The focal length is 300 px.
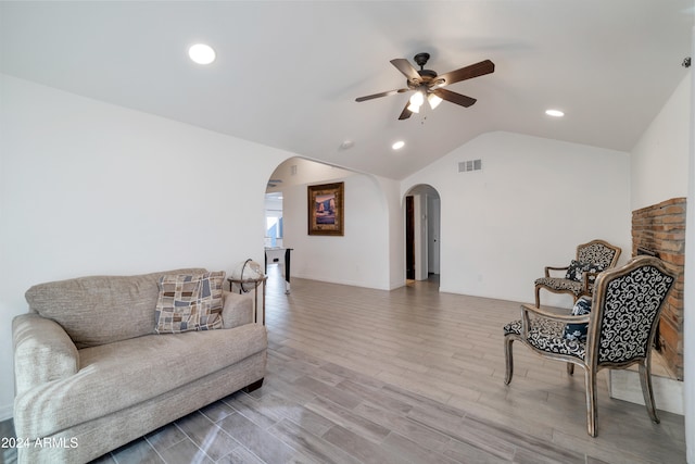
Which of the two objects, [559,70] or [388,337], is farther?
[388,337]

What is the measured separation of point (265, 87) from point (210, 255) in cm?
179

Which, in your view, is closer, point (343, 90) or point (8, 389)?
point (8, 389)

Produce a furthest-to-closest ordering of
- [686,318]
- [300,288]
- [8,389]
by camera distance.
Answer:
[300,288]
[8,389]
[686,318]

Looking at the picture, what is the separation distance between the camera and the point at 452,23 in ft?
7.16

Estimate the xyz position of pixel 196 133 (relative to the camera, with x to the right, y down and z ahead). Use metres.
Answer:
(-1.55, -1.01, 3.05)

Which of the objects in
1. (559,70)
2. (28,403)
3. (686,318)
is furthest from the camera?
(559,70)

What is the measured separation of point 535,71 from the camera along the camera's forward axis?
2.65 metres

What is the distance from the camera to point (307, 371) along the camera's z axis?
274cm

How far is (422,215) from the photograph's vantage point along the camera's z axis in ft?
24.3

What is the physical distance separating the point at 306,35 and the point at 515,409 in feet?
10.4

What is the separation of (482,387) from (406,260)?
513 centimetres

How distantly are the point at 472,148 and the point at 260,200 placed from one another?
13.0 feet

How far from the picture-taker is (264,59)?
242cm

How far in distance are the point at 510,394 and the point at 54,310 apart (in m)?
3.34

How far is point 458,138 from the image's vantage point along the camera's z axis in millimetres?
5145

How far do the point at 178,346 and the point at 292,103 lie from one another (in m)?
2.40

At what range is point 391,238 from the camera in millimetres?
6223

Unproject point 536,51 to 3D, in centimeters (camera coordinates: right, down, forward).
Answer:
(148, -141, 233)

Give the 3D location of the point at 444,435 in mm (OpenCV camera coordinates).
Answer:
(617, 1289, 1896)

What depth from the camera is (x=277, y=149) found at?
3807 mm

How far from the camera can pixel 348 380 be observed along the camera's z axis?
256 centimetres

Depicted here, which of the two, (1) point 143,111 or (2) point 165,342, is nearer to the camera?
(2) point 165,342
